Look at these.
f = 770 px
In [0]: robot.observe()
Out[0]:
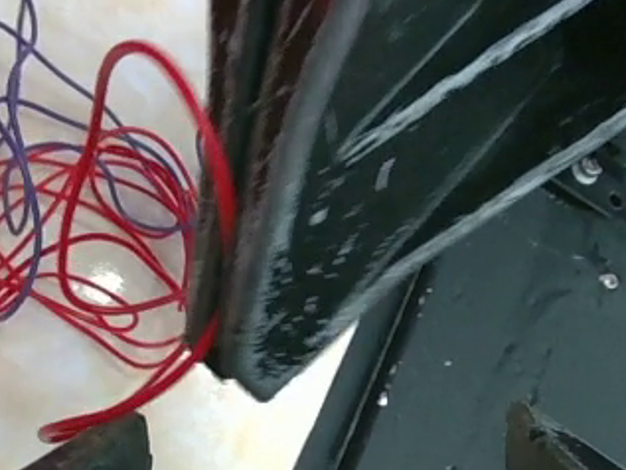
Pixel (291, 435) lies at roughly 275 millimeters from the camera.
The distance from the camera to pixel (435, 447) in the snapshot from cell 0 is 290 millimeters.
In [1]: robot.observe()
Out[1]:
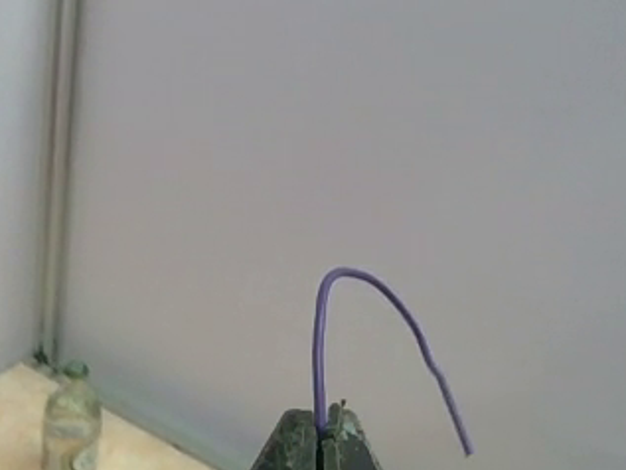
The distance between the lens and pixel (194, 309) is 1006 millimeters.
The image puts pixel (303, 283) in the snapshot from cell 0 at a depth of 105 millimeters.
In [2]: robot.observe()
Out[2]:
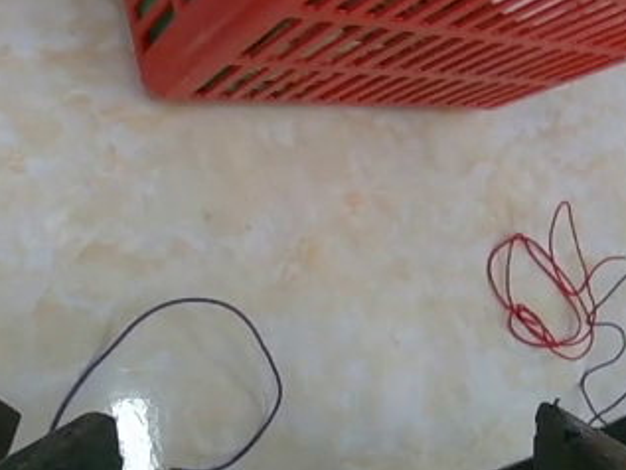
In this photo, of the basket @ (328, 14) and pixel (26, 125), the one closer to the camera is the basket @ (328, 14).
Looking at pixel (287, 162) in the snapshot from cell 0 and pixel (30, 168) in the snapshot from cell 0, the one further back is pixel (30, 168) in the snapshot from cell 0.
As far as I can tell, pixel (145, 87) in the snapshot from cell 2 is 382 millimeters from the camera.
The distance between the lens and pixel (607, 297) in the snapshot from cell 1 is 763 millimeters.
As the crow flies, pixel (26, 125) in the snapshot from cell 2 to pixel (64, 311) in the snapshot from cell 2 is 83 millimeters.
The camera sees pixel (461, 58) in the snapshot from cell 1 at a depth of 760 millimeters.
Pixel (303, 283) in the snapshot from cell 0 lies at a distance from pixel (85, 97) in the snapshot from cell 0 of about 214 millimeters.
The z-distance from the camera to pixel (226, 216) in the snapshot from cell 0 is 103 millimeters.
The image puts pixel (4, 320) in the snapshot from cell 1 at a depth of 1053 millimeters.
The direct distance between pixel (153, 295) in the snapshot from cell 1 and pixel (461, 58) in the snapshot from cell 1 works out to 511 millimeters.
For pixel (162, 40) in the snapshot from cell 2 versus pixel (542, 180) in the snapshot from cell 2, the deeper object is pixel (542, 180) in the snapshot from cell 2.
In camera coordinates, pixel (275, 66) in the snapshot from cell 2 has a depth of 350 millimeters.
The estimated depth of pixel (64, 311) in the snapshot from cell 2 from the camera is 328 millimeters.
